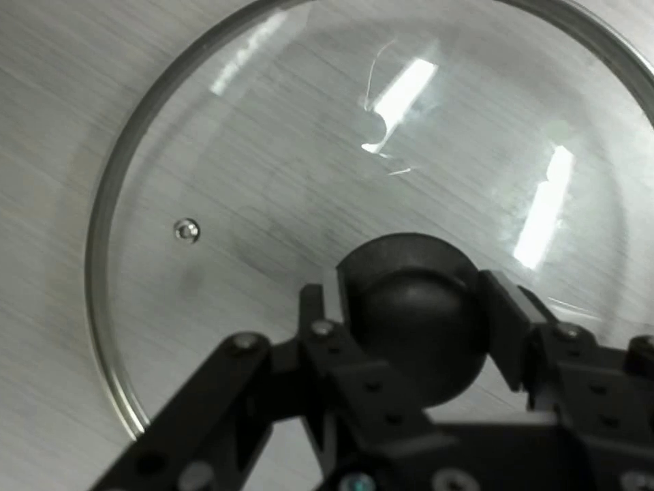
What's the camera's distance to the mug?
I can't tell, because I don't see any mug.
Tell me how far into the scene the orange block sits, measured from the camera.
I don't see any orange block in this image.
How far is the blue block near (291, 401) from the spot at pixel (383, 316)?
I don't see the blue block anywhere in the frame.
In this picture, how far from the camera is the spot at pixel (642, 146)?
8.6 in
